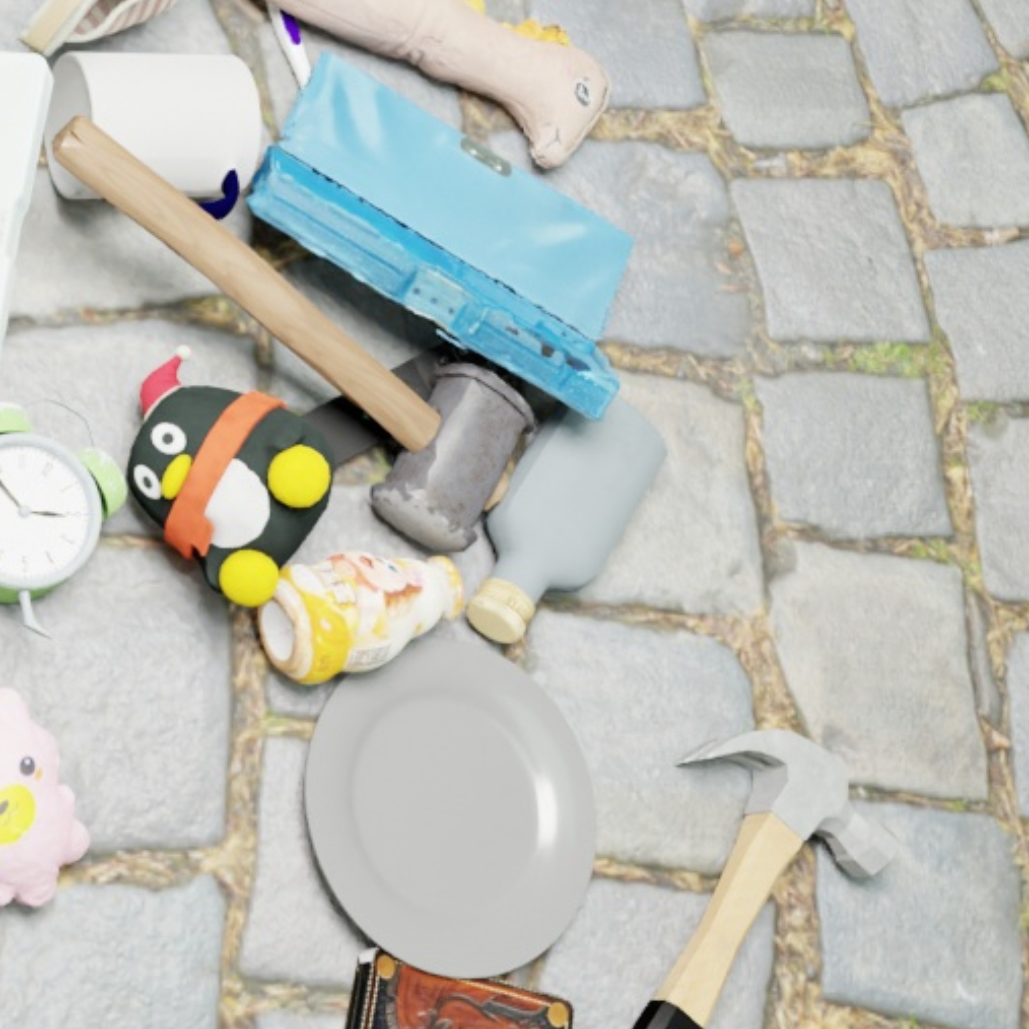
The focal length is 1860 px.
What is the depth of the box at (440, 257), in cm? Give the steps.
Edge pixels: (262, 162), (618, 381)
True size ≈ 24.1 cm
Size in pixels = √((618 − 262)² + (381 − 162)²) = 418 px
Depth = focal length × true size ÷ size in pixels = 1860 × 24.1 ÷ 418 = 107.2 cm
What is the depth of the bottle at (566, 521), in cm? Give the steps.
Edge pixels: (627, 402), (488, 639)
True size ≈ 15.8 cm
Size in pixels = √((627 − 488)² + (639 − 402)²) = 275 px
Depth = focal length × true size ÷ size in pixels = 1860 × 15.8 ÷ 275 = 106.9 cm
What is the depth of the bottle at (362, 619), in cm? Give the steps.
Edge pixels: (259, 635), (463, 587)
True size ≈ 11.2 cm
Size in pixels = √((463 − 259)² + (635 − 587)²) = 210 px
Depth = focal length × true size ÷ size in pixels = 1860 × 11.2 ÷ 210 = 99.2 cm
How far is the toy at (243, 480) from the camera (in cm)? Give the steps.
Edge pixels: (140, 392), (325, 508)
True size ≈ 11.3 cm
Size in pixels = √((325 − 140)² + (508 − 392)²) = 218 px
Depth = focal length × true size ÷ size in pixels = 1860 × 11.3 ÷ 218 = 96.4 cm
